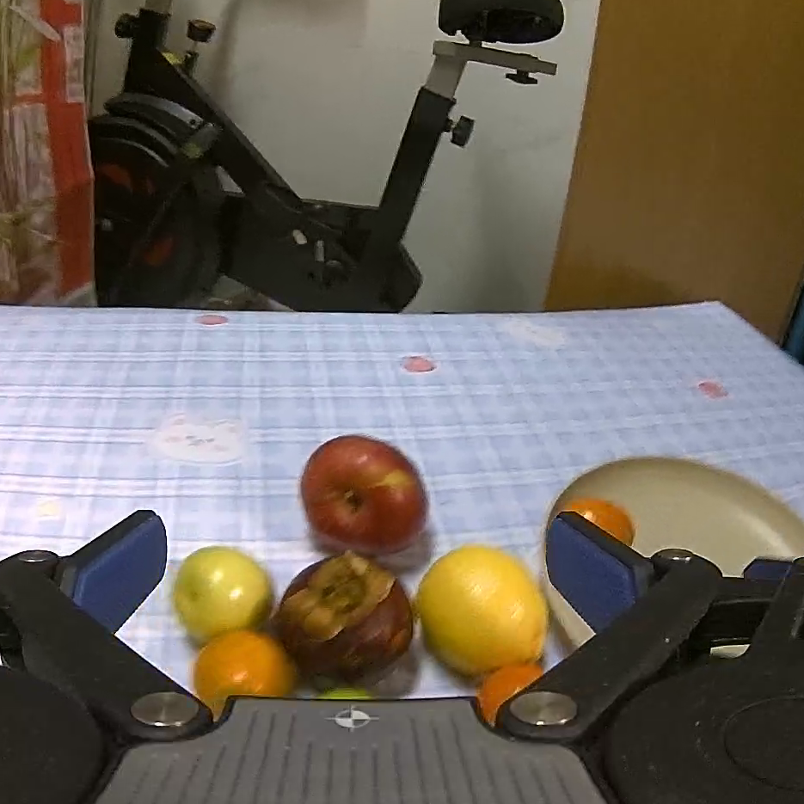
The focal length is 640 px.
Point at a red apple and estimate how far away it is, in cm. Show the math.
Pixel: (363, 494)
Edge pixels: (300, 483), (427, 506)
Span in the image = sqrt((427 - 300)**2 + (506 - 483)**2) = 129 px
Actual span ~ 5.9 cm
Depth = focal length * actual span / span in the image = 640 * 5.9 / 129 = 29.3 cm
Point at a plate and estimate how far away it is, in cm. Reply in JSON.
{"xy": [683, 501], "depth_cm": 34.1}
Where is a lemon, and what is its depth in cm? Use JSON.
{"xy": [482, 610], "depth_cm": 23.2}
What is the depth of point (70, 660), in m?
0.069
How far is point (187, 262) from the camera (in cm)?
118.7
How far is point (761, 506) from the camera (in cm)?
32.8
